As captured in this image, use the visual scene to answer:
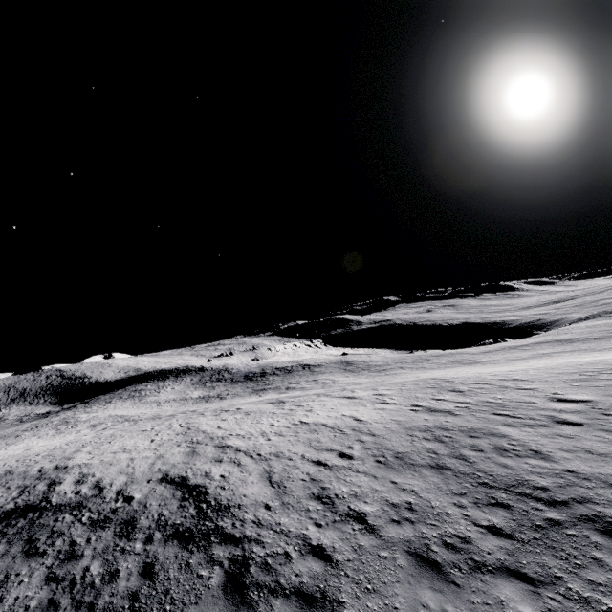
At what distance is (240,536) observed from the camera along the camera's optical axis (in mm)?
7977

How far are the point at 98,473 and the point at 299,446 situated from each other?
8467 millimetres

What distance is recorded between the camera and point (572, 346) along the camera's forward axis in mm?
45531

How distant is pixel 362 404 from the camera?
1836 centimetres

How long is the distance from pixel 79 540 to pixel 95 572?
5.64 feet

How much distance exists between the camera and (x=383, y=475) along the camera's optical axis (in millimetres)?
9922

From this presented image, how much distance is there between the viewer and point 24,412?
3049 inches

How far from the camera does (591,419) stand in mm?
11930

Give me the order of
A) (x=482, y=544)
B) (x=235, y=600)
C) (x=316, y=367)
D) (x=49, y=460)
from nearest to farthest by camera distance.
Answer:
(x=235, y=600) < (x=482, y=544) < (x=49, y=460) < (x=316, y=367)

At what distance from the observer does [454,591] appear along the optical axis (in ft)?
19.0

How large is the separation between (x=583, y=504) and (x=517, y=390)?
10.8 m

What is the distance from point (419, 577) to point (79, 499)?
1137 centimetres

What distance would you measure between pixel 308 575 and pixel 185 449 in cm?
938

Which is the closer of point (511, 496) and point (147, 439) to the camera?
point (511, 496)

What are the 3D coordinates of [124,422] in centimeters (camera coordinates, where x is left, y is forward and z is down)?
(2232, 3769, 1431)

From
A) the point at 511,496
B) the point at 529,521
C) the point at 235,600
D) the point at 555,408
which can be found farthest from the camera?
the point at 555,408

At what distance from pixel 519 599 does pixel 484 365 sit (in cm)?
3853

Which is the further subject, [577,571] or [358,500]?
[358,500]

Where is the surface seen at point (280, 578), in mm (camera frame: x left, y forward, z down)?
(548, 6613, 5880)

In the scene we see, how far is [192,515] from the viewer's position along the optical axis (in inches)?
357

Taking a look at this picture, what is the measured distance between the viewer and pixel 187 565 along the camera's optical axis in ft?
23.8

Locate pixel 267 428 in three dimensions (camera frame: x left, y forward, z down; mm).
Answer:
(2017, 15938, 6400)

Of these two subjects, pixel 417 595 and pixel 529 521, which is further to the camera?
pixel 529 521
